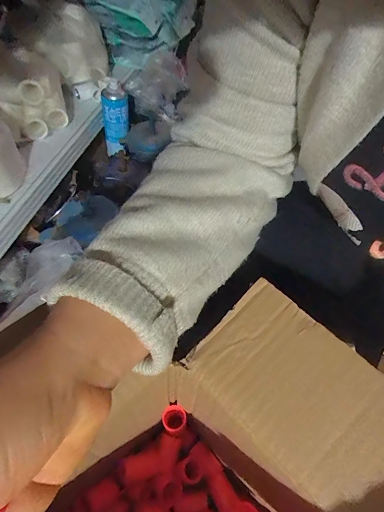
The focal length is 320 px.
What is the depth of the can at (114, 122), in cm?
85.7
